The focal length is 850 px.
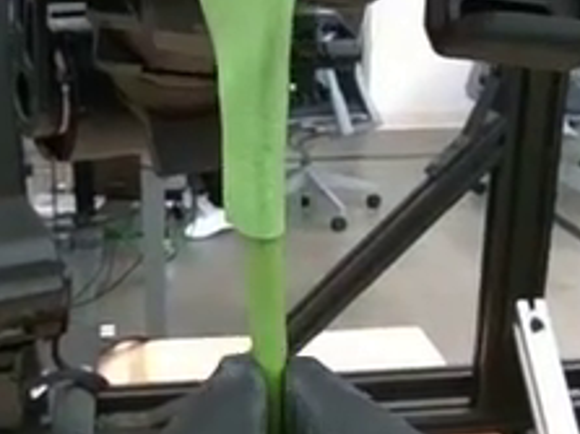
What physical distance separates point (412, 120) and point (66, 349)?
3877mm

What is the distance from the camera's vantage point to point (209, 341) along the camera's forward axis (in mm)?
752

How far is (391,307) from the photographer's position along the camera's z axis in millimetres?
2873

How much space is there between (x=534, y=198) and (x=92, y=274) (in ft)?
7.675

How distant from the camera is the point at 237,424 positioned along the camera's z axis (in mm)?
82

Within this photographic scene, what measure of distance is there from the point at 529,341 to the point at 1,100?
385mm

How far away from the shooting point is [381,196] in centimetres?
373.4

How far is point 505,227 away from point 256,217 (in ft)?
1.673

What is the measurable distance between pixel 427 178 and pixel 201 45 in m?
0.383

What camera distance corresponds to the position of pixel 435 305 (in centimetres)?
290.4

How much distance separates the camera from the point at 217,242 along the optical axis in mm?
3262

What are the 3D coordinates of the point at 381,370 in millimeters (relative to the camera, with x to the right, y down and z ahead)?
(72, 124, 687)

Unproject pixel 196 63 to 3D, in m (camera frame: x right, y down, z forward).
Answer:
(-0.026, -0.041, 0.226)

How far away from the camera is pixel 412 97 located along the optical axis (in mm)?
4376

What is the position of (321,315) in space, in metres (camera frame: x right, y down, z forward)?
(0.020, 0.069, 0.585)

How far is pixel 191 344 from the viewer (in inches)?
29.32

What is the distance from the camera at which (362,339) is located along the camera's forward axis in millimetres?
763
